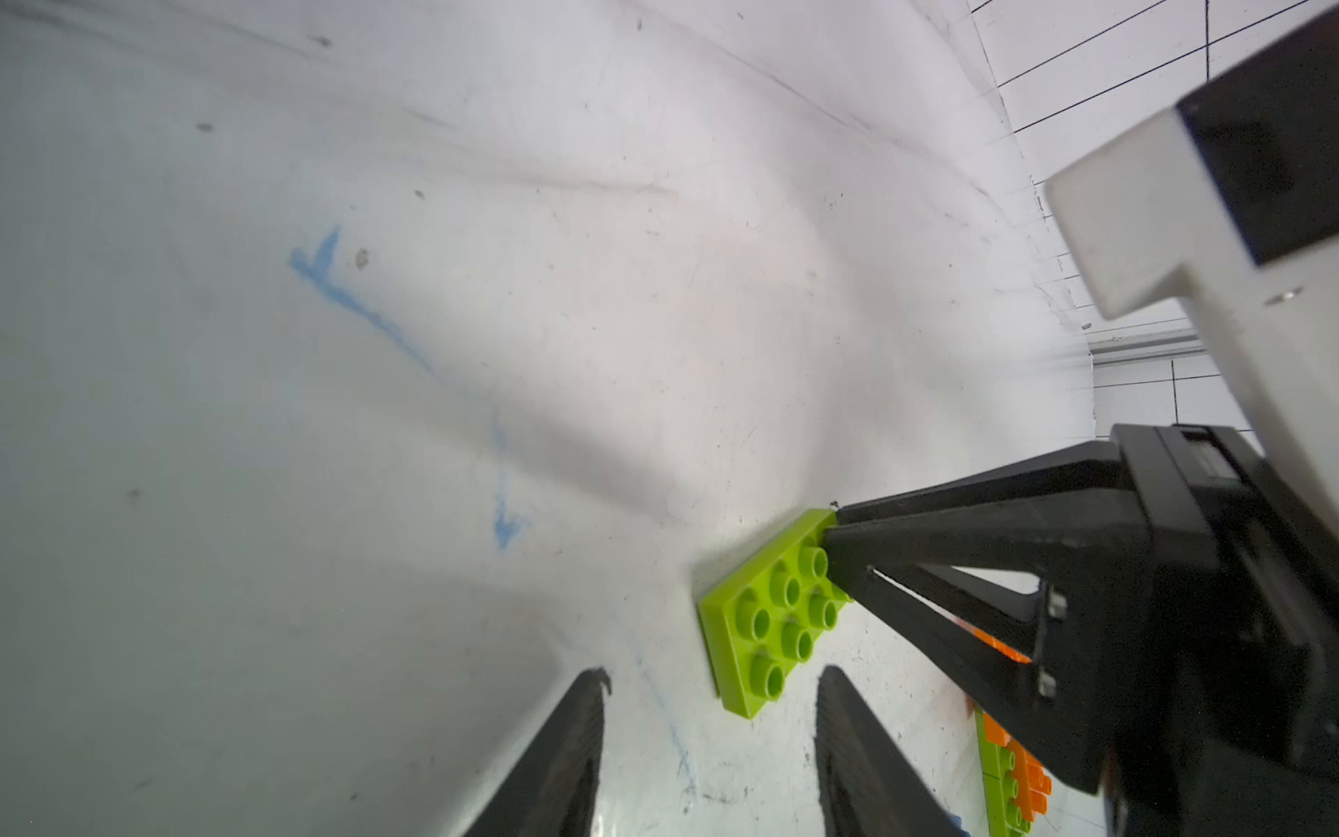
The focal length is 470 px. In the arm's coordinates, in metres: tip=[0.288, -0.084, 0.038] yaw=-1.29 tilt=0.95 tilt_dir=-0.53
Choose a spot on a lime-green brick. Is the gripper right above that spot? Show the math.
Lime-green brick: at (769, 612)
Spot straight below the gripper: (615, 655)
Error right in the image ≈ 0.042 m
Error up in the image ≈ 0.005 m
Image right, in the arm's axes = (cos(yaw), sin(yaw)) = (cos(-1.29), sin(-1.29)) = (0.277, -0.961)
Image up, in the arm's axes = (-sin(yaw), cos(yaw)) = (0.961, 0.277)
Move = error right · image right + error up · image up = 0.042 · (0.277, -0.961) + 0.005 · (0.961, 0.277) = (0.016, -0.039) m
New position = tip + move = (0.288, -0.084) + (0.016, -0.039) = (0.304, -0.123) m
Length of the move = √(0.016² + (-0.039)²) = 0.042 m
Lined up (within 0.02 m)? 0.042 ≥ 0.02, so no
